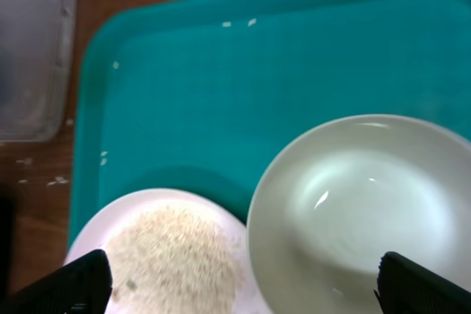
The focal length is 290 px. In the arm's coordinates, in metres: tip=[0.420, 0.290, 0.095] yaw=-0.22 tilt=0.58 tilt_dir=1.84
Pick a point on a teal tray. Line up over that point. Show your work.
Teal tray: at (214, 75)
Where the gripper would land: (280, 232)
Offset right in the image ≈ -0.055 m
Offset up in the image ≈ 0.108 m
Image right, in the arm's axes = (cos(yaw), sin(yaw)) = (cos(-0.22), sin(-0.22)) = (0.976, -0.218)
Image up, in the arm's axes = (-sin(yaw), cos(yaw)) = (0.218, 0.976)
Move = offset right × image right + offset up × image up = -0.055 × (0.976, -0.218) + 0.108 × (0.218, 0.976) = (-0.030, 0.117) m
New position = tip + move = (0.420, 0.290) + (-0.030, 0.117) = (0.390, 0.407) m
Length of the move = √((-0.030)² + 0.117²) = 0.121 m
Lined up to begin with (within 0.02 m)? 0.121 ≥ 0.02, so no
